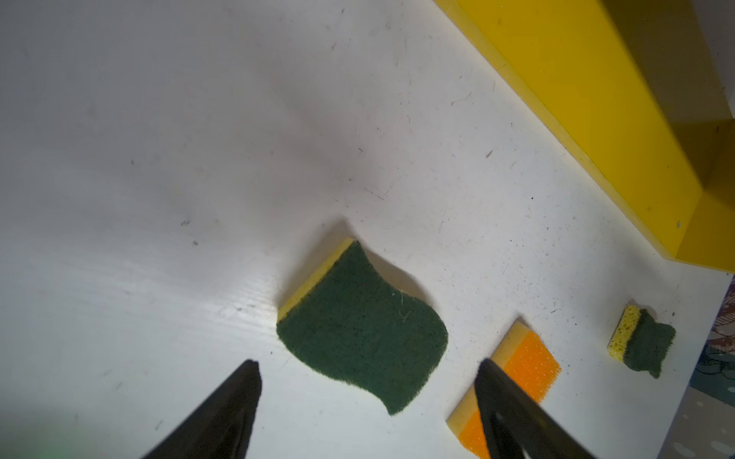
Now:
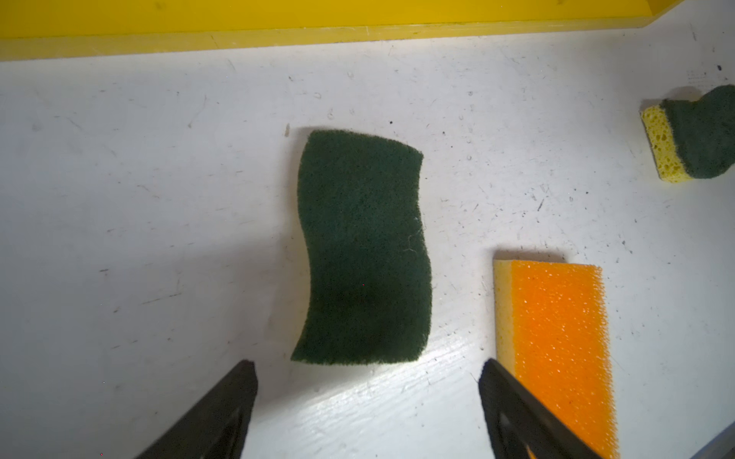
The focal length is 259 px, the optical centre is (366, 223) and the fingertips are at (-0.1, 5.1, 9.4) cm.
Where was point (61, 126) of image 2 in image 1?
[398, 38]
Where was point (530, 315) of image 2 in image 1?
[519, 364]
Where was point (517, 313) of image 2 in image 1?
[514, 358]
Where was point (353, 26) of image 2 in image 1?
[563, 128]
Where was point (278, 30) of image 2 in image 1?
[533, 94]
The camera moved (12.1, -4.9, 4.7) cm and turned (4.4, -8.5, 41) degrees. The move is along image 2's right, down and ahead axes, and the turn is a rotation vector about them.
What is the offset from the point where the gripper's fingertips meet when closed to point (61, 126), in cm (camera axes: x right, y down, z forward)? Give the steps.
In image 1: (398, 38)
Lens distortion: small
Corrected for the turn = (398, 38) rotated by (-4.4, 8.5, -41) degrees = (315, 76)
Disparity in x = 315 - 61 = 254 px
Pixels from centre = 315 - 366 = -51 px
Depth = (focal length · move right - pixels from centre · move ahead) / disparity = (259 · 12.1 - (-51) · 4.7) / 254 = (3133.9 - (-239.7)) / 254 = 3373.6 / 254 = 13.3 cm
Right of the camera ≈ -15.7 cm
Down from the camera ≈ -4.7 cm
From the fingertips = (right, down, depth) - fingertips = (-15.7, -4.7, 13.3) - (-0.1, 5.1, 9.4) = (-15.6, -9.8, 3.9) cm
Is that point where the fingertips would close? no
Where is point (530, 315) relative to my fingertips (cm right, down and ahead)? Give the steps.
In image 1: (519, 364)
Lens distortion: small, but non-square pixels can throw off triangulation
Estimated depth ≈ 15.5 cm
Right of the camera ≈ 9.8 cm
Down from the camera ≈ 5.2 cm
From the fingertips = (right, down, depth) - fingertips = (9.8, 5.2, 15.5) - (-0.1, 5.1, 9.4) = (9.9, 0.1, 6.1) cm
Is that point where the fingertips would close? no
